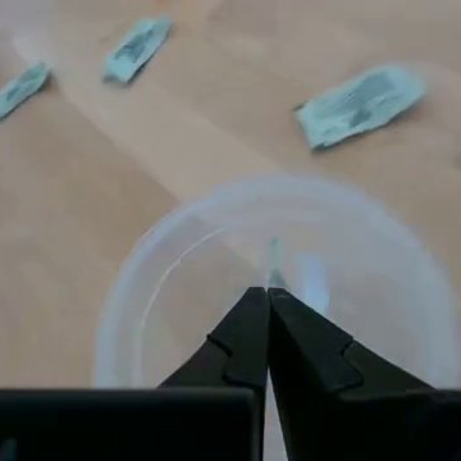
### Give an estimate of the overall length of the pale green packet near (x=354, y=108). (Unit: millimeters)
About 61 mm.

